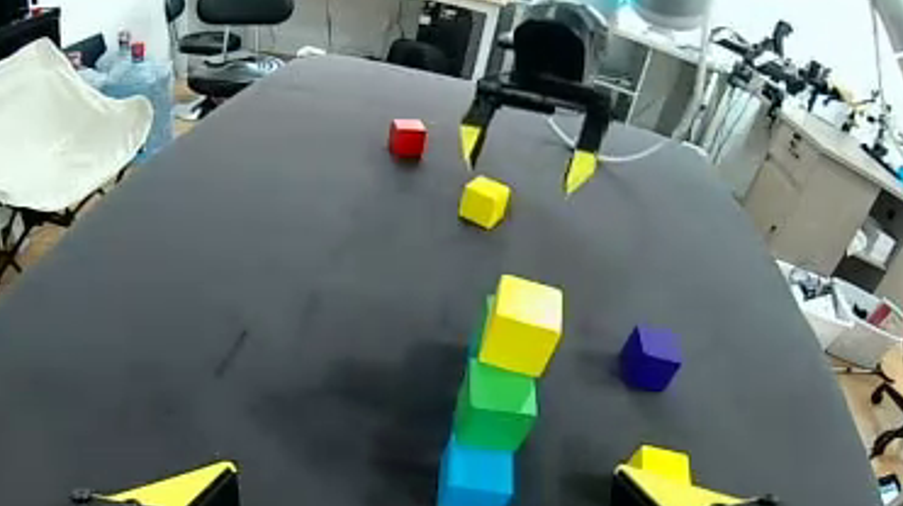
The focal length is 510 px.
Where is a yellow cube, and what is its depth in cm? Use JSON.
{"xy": [522, 336], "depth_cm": 21.9}
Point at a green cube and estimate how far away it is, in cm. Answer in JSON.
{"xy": [492, 419], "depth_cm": 21.8}
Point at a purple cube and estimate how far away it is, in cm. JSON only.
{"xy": [651, 353], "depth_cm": 30.5}
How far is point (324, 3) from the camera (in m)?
2.60
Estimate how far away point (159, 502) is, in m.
0.08
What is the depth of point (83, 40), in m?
1.75
